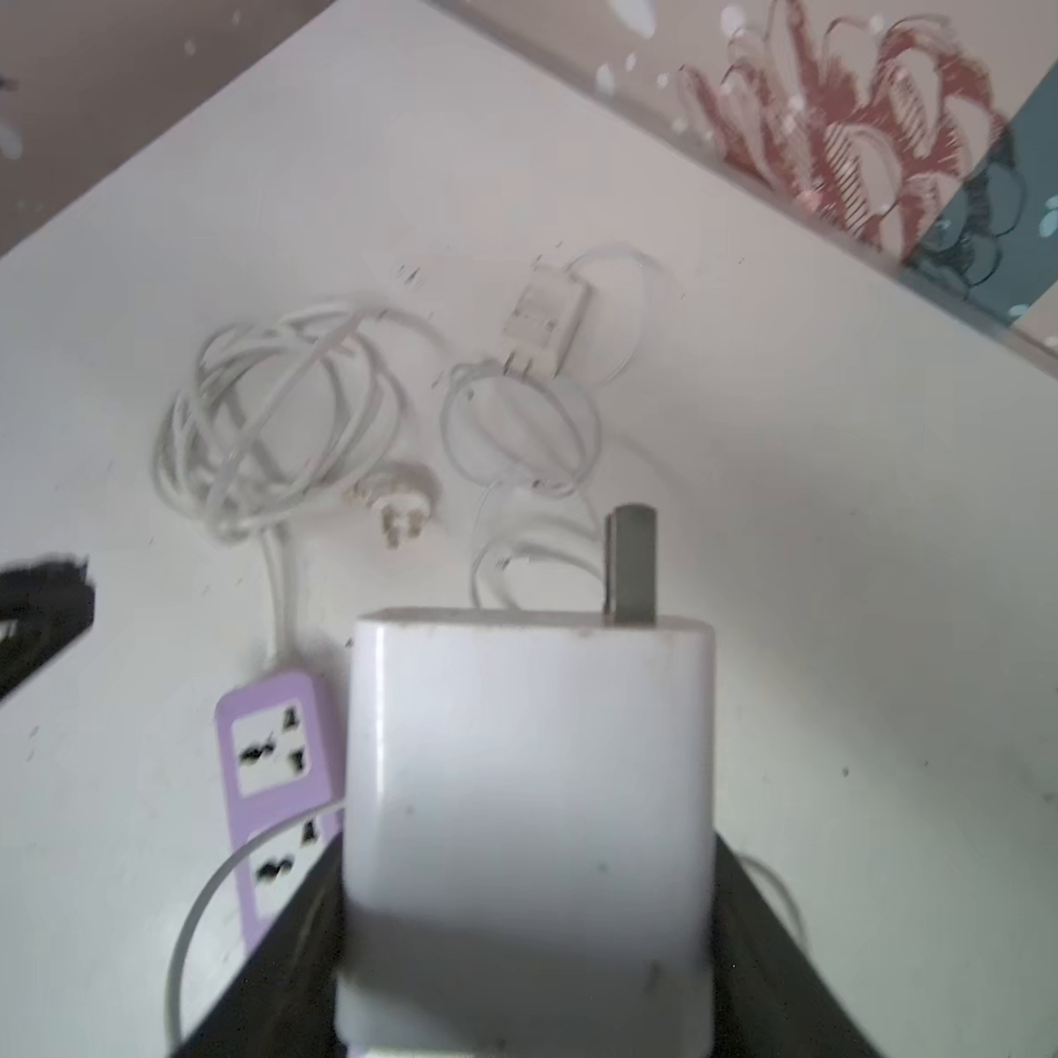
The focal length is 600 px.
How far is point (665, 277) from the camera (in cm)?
42.4
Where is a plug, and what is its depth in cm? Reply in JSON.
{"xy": [526, 805], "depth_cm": 7.5}
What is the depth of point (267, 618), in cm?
34.0
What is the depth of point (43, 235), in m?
0.424
